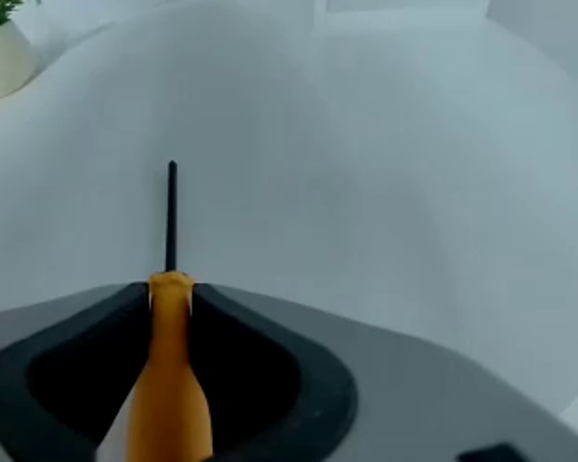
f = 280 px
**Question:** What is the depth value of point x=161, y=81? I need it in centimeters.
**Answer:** 20.7

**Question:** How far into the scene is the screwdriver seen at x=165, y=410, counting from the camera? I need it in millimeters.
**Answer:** 100

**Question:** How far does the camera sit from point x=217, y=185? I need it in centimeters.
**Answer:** 15.7

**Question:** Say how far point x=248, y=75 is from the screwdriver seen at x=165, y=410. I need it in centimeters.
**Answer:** 23.6

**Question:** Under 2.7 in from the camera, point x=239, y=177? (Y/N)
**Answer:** N

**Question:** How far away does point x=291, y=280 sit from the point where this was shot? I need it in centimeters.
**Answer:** 13.7

